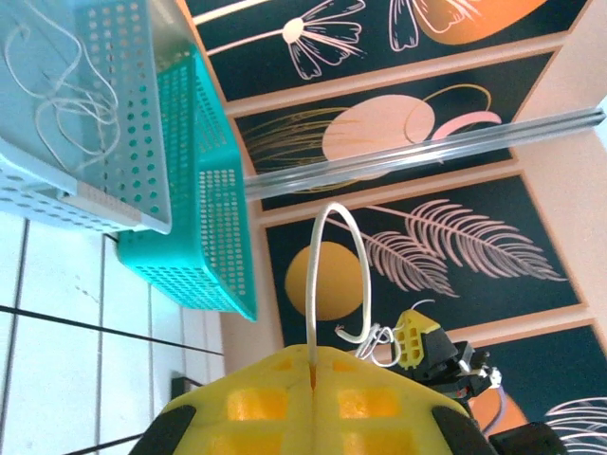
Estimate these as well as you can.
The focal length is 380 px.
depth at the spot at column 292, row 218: 35 in.
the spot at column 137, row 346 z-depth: 16 in.
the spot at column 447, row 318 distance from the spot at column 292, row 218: 16 in.
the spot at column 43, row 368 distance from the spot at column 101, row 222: 5 in.
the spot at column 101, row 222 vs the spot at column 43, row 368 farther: The spot at column 101, row 222.
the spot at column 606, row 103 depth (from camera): 34 in.
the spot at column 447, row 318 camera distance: 30 in.
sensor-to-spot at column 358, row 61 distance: 25 in.
